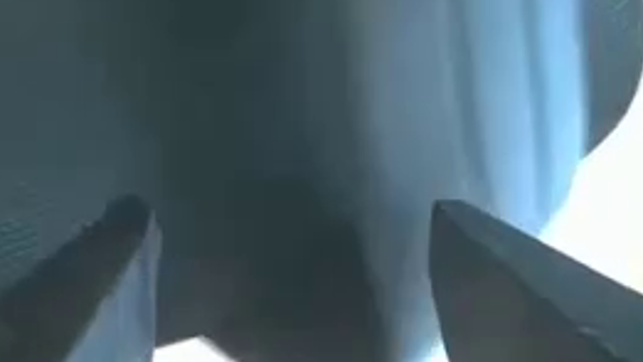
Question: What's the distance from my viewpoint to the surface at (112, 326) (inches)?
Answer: Maybe 2.9 in.

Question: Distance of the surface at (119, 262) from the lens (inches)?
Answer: Roughly 3.1 in from the viewpoint.

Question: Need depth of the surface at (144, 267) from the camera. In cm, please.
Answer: The depth is 8.6 cm.

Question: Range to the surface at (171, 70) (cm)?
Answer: The camera is 12.7 cm from the surface at (171, 70).

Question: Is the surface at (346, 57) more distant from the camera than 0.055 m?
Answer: yes

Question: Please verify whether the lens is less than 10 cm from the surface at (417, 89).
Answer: no

